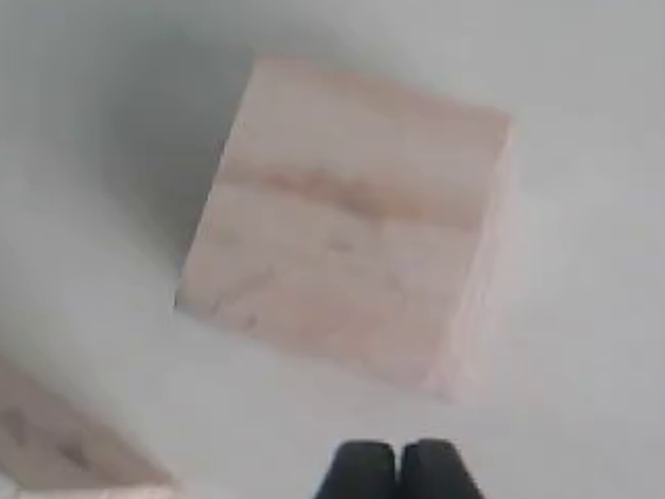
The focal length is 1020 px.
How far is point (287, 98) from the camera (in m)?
0.221
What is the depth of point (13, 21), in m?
0.305
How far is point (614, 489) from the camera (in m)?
0.254
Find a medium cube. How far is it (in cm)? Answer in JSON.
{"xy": [348, 223], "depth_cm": 21.3}
